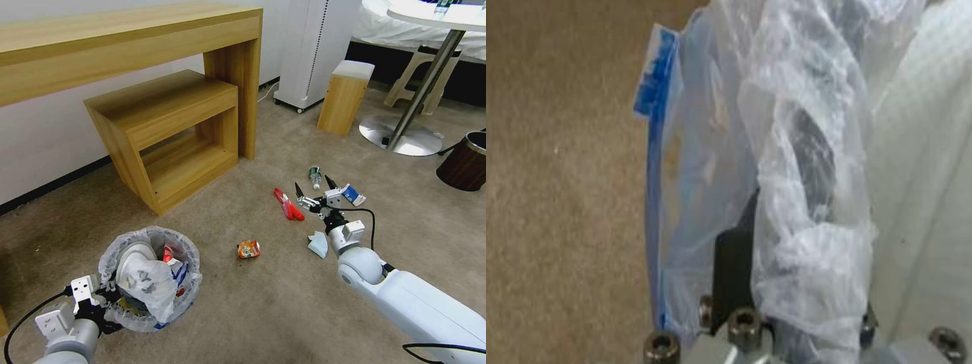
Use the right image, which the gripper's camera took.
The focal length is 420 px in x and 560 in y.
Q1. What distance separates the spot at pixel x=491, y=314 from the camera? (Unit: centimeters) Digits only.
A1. 44.4

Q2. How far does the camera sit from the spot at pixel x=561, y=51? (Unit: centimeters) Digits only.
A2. 67.2

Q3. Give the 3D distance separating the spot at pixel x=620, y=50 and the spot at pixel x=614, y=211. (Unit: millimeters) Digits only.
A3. 249

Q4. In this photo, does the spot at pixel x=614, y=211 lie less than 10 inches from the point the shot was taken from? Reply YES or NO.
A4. NO

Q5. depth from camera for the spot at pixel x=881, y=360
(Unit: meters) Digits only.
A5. 0.090

